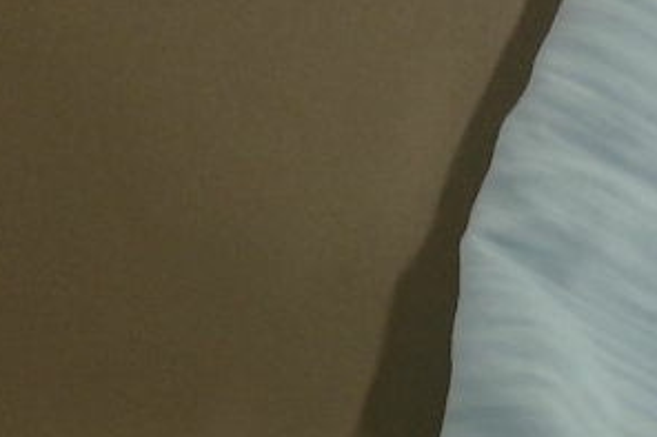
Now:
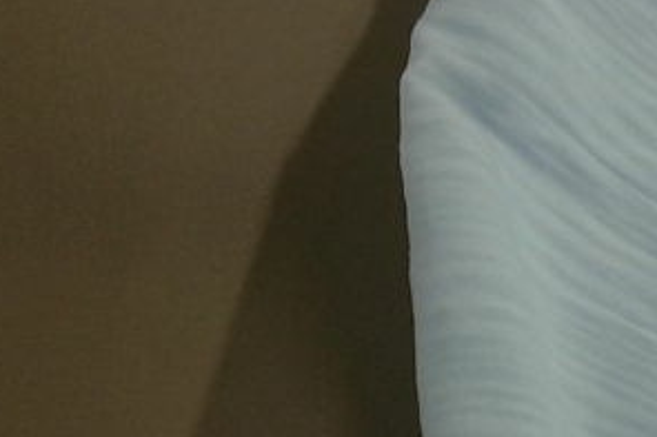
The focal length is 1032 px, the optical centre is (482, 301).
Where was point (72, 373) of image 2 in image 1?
out of view
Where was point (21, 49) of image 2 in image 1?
[124, 76]
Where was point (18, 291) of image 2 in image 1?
[120, 346]
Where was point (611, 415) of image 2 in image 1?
out of view
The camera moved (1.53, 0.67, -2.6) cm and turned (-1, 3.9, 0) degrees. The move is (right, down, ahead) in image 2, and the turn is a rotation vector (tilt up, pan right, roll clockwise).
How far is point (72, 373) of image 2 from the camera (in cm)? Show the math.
Match in image 1: out of view, so can't triangulate
Depth ≈ 20.4 cm
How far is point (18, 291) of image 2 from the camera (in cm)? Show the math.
Match in image 1: (120, 346)
Lens distortion: small
With the camera's turn undone = (120, 346) rotated by (1, -3.9, 0) degrees = (39, 329)
Parallax in y = 329 - 291 = 38 px
Pixels from centre = 329 - 301 = 28 px
Depth = (focal length × move down - pixels from centre × move ahead) / parallax = (1032 × 0.67 - 28 × (-2.6)) / 38 = (691.44 - (-72.8)) / 38 = 764.24 / 38 = 20.1 cm
